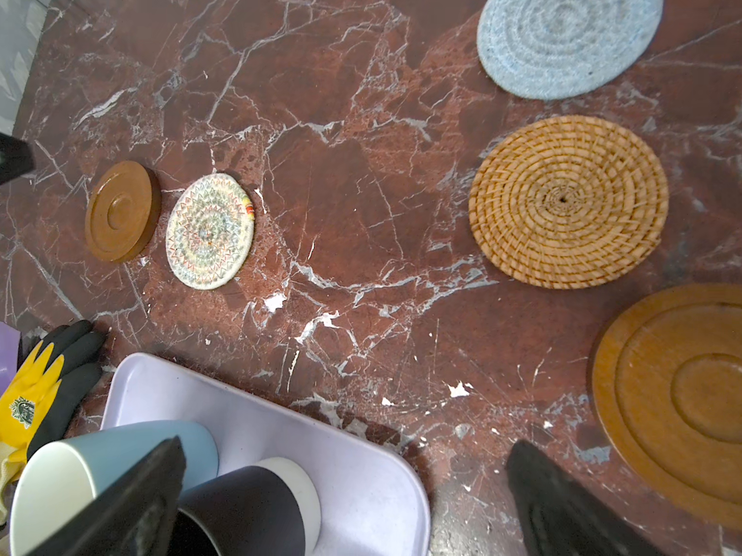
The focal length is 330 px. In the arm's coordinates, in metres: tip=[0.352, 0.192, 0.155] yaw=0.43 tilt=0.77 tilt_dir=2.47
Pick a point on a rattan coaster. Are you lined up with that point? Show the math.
Rattan coaster: at (570, 188)
Going straight down, the gripper lands at: (421, 388)
Error right in the picture ≈ 0.100 m
Error up in the picture ≈ 0.117 m
Picture right, in the arm's axes = (cos(yaw), sin(yaw)) = (cos(0.43), sin(0.43)) = (0.909, 0.417)
Picture up, in the arm's axes = (-sin(yaw), cos(yaw)) = (-0.417, 0.909)
Move = error right × picture right + error up × picture up = 0.100 × (0.909, 0.417) + 0.117 × (-0.417, 0.909) = (0.042, 0.148) m
New position = tip + move = (0.352, 0.192) + (0.042, 0.148) = (0.394, 0.340) m
Length of the move = √(0.042² + 0.148²) = 0.154 m
Lined up (within 0.02 m)? 0.154 ≥ 0.02, so no
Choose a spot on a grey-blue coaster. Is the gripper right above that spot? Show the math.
Grey-blue coaster: at (563, 29)
Going straight down, the gripper lands at: (421, 388)
Error right in the picture ≈ 0.109 m
Error up in the picture ≈ 0.223 m
Picture right, in the arm's axes = (cos(yaw), sin(yaw)) = (cos(0.43), sin(0.43)) = (0.909, 0.417)
Picture up, in the arm's axes = (-sin(yaw), cos(yaw)) = (-0.417, 0.909)
Move = error right × picture right + error up × picture up = 0.109 × (0.909, 0.417) + 0.223 × (-0.417, 0.909) = (0.006, 0.248) m
New position = tip + move = (0.352, 0.192) + (0.006, 0.248) = (0.358, 0.440) m
Length of the move = √(0.006² + 0.248²) = 0.248 m
Lined up (within 0.02 m)? 0.248 ≥ 0.02, so no
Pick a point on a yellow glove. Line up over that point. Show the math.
Yellow glove: at (29, 418)
Going straight down, the gripper lands at: (421, 388)
Error right in the picture ≈ -0.428 m
Error up in the picture ≈ -0.047 m
Picture right, in the arm's axes = (cos(yaw), sin(yaw)) = (cos(0.43), sin(0.43)) = (0.909, 0.417)
Picture up, in the arm's axes = (-sin(yaw), cos(yaw)) = (-0.417, 0.909)
Move = error right × picture right + error up × picture up = -0.428 × (0.909, 0.417) + (-0.047) × (-0.417, 0.909) = (-0.369, -0.221) m
New position = tip + move = (0.352, 0.192) + (-0.369, -0.221) = (-0.017, -0.029) m
Length of the move = √((-0.369)² + (-0.221)²) = 0.430 m
Lined up to begin with (within 0.02 m)? 0.430 ≥ 0.02, so no
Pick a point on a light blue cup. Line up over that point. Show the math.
Light blue cup: at (58, 464)
Going straight down, the gripper lands at: (421, 388)
Error right in the picture ≈ -0.216 m
Error up in the picture ≈ -0.043 m
Picture right, in the arm's axes = (cos(yaw), sin(yaw)) = (cos(0.43), sin(0.43)) = (0.909, 0.417)
Picture up, in the arm's axes = (-sin(yaw), cos(yaw)) = (-0.417, 0.909)
Move = error right × picture right + error up × picture up = -0.216 × (0.909, 0.417) + (-0.043) × (-0.417, 0.909) = (-0.178, -0.129) m
New position = tip + move = (0.352, 0.192) + (-0.178, -0.129) = (0.174, 0.063) m
Length of the move = √((-0.178)² + (-0.129)²) = 0.220 m
Lined up to begin with (within 0.02 m)? 0.220 ≥ 0.02, so no
